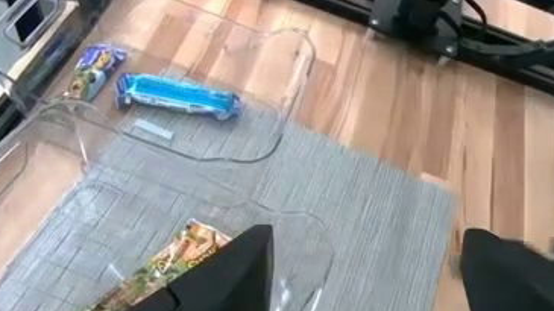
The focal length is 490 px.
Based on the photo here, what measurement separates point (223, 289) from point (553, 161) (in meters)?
0.640

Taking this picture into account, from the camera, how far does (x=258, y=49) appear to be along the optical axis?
0.618 metres

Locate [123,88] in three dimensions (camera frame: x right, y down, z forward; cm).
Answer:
(-16.0, -7.1, 54.5)

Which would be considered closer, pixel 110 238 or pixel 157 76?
pixel 110 238

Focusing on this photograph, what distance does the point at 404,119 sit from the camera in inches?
23.44

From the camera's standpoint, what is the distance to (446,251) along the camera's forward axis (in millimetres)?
506

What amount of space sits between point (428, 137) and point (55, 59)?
1.399 feet

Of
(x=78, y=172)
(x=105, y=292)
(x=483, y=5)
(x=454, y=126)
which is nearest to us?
(x=105, y=292)

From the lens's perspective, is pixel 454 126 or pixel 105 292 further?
pixel 454 126

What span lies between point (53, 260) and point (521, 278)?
438mm

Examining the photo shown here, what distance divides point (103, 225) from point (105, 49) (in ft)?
0.693

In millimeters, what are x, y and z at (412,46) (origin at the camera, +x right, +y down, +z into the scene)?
(189, -152, 671)

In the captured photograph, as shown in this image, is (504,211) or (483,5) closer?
(504,211)

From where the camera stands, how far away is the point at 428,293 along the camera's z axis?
0.477 m

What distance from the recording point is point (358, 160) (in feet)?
1.808

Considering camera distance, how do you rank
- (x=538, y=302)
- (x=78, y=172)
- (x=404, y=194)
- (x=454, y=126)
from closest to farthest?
1. (x=538, y=302)
2. (x=78, y=172)
3. (x=404, y=194)
4. (x=454, y=126)

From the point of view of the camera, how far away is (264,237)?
0.324ft

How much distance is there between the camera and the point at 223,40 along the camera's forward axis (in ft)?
2.025

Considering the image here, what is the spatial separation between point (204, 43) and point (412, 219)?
0.322m

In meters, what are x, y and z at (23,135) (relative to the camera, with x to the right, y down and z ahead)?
(-0.242, -0.019, 0.502)

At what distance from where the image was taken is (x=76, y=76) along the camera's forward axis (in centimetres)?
54.3

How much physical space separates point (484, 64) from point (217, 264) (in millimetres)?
671

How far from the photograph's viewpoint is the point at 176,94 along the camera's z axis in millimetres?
547
